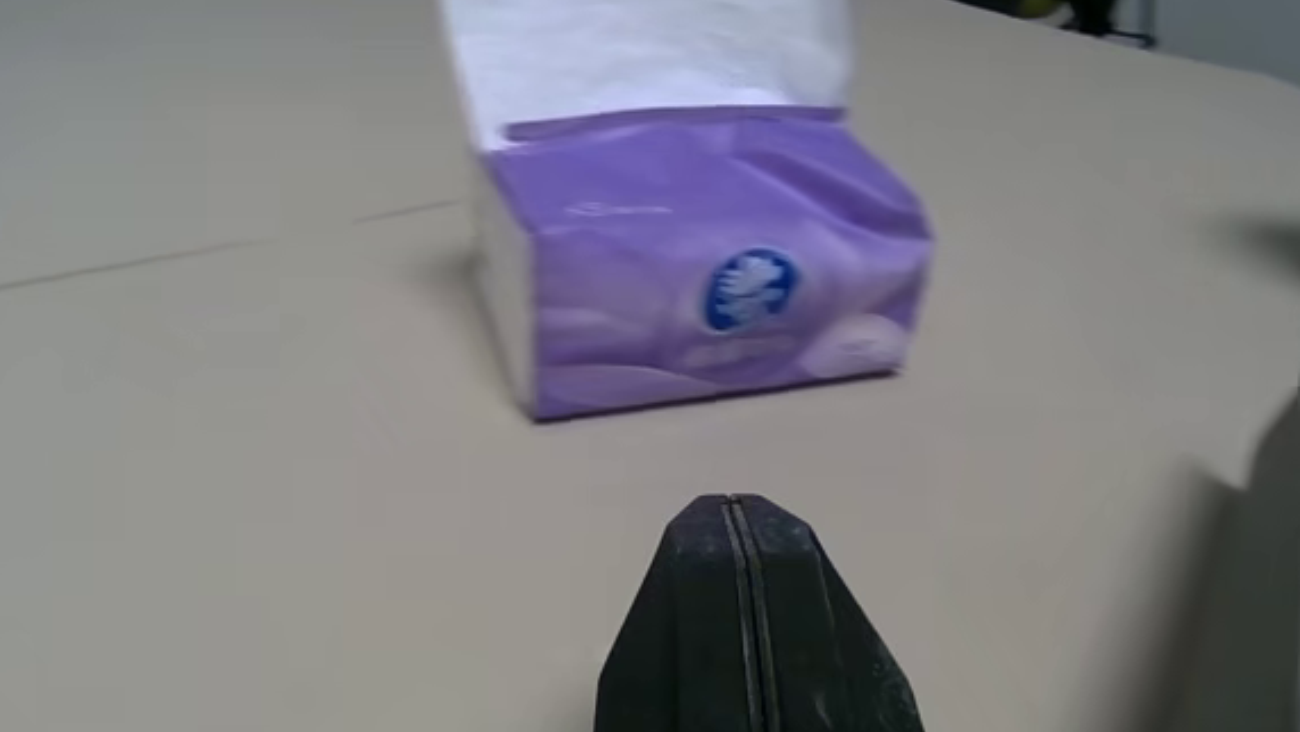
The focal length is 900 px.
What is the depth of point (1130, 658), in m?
0.192
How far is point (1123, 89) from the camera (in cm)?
62.8
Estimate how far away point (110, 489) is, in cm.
22.4
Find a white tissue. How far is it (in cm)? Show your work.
Pixel: (737, 19)
Endpoints: (457, 73), (847, 9)
Size in pixels = √((847 - 457)² + (73 - 9)²) = 395 px
Physical size ≈ 11.4 cm
Depth = focal length · physical size / size in pixels = 900 · 11.4 / 395 = 26.0 cm
